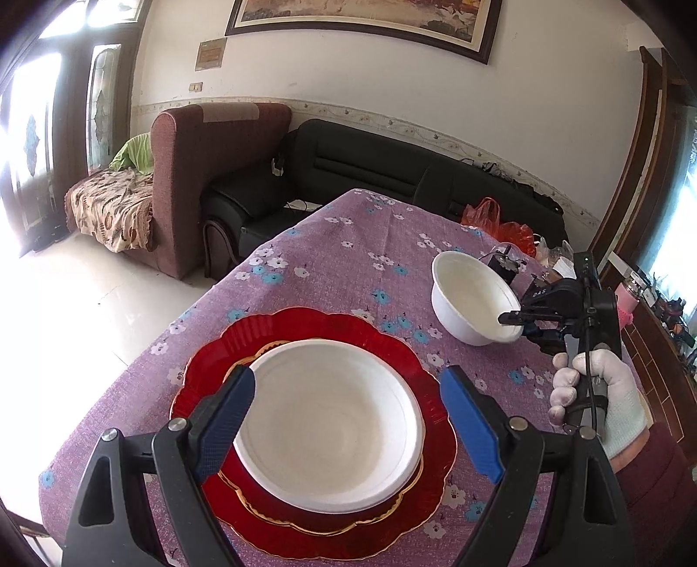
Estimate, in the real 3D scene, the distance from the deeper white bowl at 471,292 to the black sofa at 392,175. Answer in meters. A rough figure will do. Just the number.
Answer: 1.20
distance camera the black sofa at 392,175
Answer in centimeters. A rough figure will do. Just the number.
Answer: 136
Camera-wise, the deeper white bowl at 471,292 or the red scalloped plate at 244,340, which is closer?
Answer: red scalloped plate
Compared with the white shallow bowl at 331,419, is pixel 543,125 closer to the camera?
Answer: No
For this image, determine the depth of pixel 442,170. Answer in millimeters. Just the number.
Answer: 1300
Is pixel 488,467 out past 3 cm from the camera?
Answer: Yes
